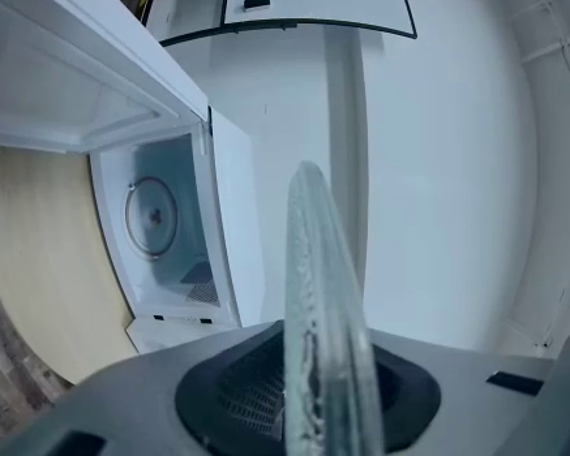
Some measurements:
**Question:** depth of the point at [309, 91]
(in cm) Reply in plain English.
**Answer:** Along the camera's viewing axis, the point at [309, 91] is 89.2 centimeters out.

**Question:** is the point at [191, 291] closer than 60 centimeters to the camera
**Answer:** Yes

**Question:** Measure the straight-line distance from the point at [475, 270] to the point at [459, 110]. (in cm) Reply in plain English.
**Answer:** The distance from the point at [475, 270] to the point at [459, 110] is 101.9 centimeters.

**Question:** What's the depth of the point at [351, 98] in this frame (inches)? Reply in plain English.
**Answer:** The point at [351, 98] is at a depth of 35.2 inches.

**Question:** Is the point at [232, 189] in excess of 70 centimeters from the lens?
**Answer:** No

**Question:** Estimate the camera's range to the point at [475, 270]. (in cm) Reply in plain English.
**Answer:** Along the camera's viewing axis, the point at [475, 270] is 95.5 centimeters out.

